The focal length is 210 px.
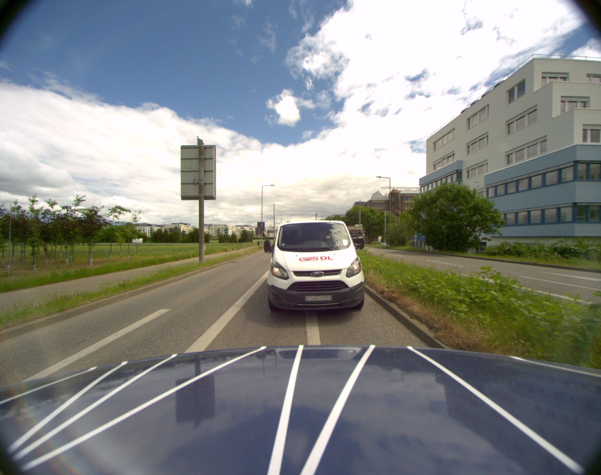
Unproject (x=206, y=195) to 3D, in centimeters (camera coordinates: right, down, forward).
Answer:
(-599, -276, 1325)

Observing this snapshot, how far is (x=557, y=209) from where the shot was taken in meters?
19.8

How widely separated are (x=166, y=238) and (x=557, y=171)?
285 ft

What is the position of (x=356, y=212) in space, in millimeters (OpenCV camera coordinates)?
(19824, -10081, 77024)

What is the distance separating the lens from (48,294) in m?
8.72

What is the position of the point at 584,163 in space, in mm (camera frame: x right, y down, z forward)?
(24709, -6662, 18411)

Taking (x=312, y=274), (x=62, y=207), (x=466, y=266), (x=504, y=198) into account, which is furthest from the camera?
(x=504, y=198)

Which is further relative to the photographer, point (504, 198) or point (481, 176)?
point (481, 176)

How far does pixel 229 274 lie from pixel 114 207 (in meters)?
18.0

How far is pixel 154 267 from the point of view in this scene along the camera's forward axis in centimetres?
1664

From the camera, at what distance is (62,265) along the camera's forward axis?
1979cm

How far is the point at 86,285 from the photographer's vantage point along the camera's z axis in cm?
1033

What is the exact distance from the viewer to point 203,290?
7.09 meters

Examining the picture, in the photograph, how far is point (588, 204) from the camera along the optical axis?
60.8 feet

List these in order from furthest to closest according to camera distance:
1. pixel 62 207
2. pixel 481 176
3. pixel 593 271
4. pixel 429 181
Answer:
1. pixel 429 181
2. pixel 481 176
3. pixel 62 207
4. pixel 593 271

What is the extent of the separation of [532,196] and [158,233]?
3429 inches

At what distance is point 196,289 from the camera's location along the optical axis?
23.3 ft

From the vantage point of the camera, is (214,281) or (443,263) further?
(443,263)

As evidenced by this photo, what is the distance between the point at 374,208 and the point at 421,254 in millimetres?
59814

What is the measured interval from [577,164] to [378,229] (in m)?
49.0

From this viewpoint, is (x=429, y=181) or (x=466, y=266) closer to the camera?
(x=466, y=266)

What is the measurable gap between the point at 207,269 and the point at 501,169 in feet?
114

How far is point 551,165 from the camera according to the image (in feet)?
66.3
